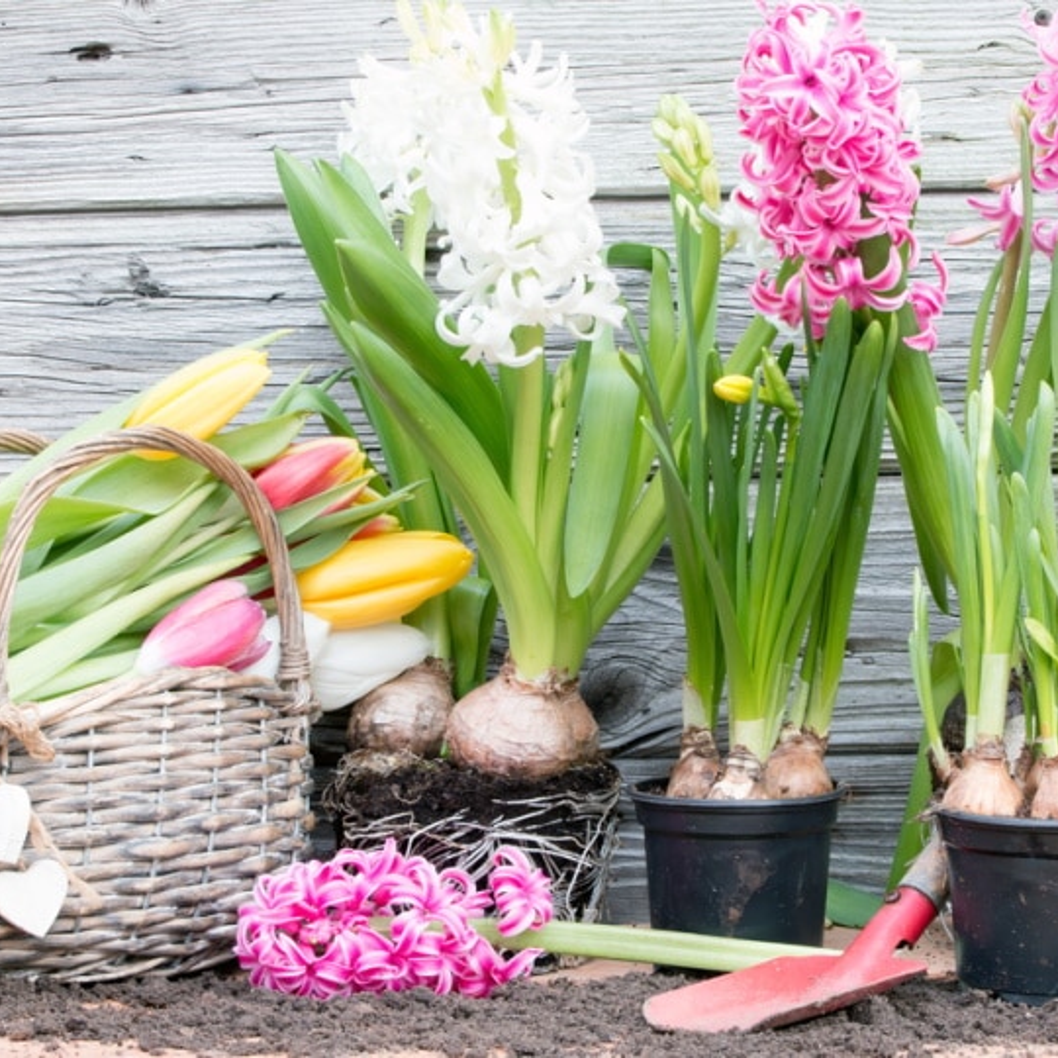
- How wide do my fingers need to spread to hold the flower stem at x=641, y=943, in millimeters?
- 14 mm.
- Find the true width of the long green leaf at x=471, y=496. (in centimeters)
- 2.5 cm.
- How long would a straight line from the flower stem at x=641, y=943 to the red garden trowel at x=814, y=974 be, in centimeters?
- 10.0 cm.
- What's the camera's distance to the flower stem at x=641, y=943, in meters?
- 1.151 m.
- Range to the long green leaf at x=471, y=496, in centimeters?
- 124.3 cm.
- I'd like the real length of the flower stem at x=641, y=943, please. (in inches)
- 7.2 in.
